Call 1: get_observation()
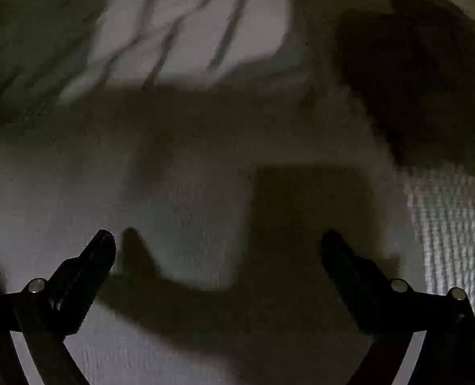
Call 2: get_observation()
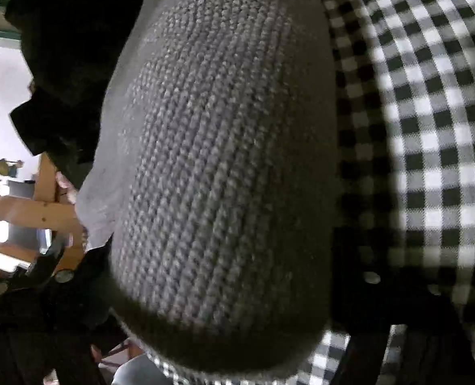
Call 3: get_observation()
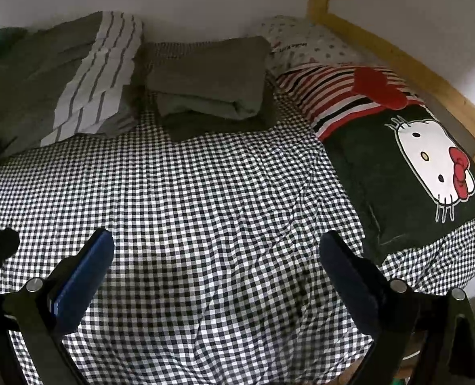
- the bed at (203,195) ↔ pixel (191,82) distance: 24 centimetres.
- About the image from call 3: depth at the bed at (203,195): 45 centimetres.
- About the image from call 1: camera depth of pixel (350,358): 13 centimetres.
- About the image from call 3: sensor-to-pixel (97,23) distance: 74 centimetres.
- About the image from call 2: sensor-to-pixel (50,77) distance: 29 centimetres.
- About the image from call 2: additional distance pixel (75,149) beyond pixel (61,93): 14 centimetres.
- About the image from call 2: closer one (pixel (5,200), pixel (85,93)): Pixel (85,93).
